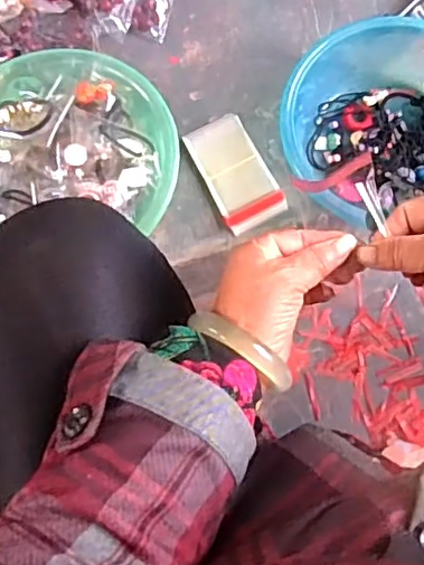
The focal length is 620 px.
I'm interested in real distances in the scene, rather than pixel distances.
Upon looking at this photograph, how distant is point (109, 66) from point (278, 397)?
17.50 inches

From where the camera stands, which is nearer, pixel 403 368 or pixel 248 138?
pixel 248 138

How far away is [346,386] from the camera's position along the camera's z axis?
2.594 ft

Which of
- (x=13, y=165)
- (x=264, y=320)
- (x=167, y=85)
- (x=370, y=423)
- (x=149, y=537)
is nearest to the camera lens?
(x=149, y=537)

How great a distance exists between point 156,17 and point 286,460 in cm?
51.3

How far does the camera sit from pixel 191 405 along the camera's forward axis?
1.164 ft

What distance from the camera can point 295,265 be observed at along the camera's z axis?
15.53 inches

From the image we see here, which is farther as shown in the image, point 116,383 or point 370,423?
point 370,423

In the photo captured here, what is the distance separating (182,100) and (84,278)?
34.5 centimetres

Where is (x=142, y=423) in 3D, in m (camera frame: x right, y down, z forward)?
(-0.036, 0.074, 0.354)

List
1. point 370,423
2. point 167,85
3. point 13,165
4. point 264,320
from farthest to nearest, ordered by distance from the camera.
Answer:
point 370,423 > point 167,85 > point 13,165 > point 264,320

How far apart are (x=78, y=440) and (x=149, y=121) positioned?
37.0 cm

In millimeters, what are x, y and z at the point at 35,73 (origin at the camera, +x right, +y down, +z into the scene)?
(-191, -227, 674)

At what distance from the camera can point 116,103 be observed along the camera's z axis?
2.041ft

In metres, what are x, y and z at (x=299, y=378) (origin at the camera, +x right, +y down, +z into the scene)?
(0.110, 0.119, 0.796)

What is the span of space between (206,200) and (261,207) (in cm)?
6.0

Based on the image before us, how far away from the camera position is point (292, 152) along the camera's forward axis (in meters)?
0.595

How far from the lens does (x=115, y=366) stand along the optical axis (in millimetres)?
363

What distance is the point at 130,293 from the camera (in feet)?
1.420

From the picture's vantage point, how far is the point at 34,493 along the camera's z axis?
35.5 centimetres

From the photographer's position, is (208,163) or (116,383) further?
(208,163)

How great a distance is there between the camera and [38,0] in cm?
68.1

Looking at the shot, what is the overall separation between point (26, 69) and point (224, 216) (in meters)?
0.272
